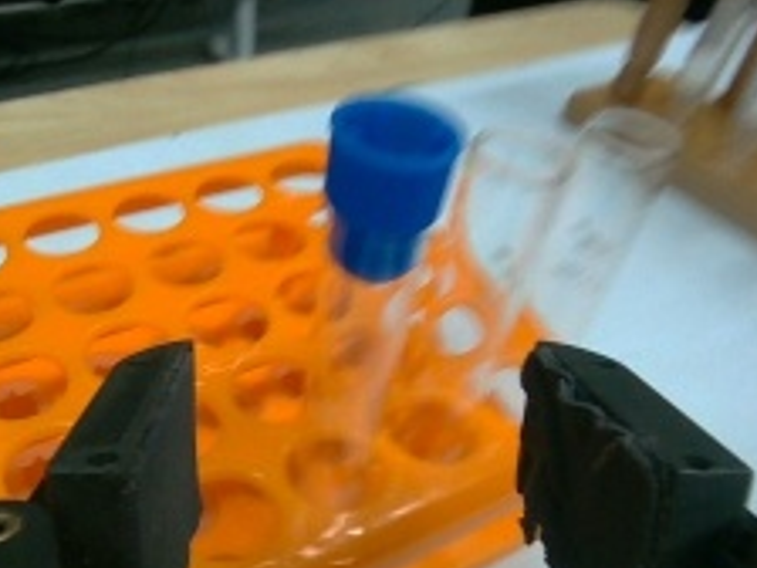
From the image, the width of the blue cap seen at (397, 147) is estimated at 1.5 centimetres.
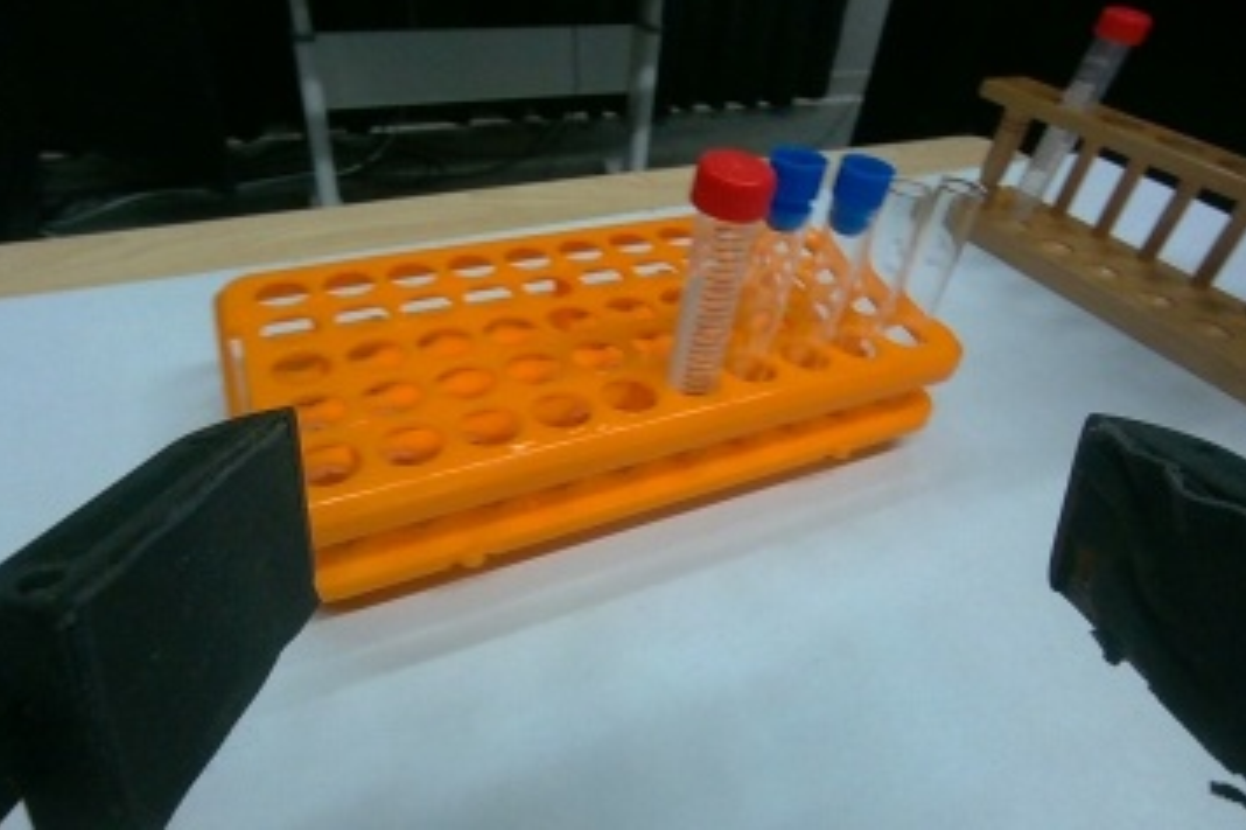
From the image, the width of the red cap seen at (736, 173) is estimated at 2.0 centimetres.
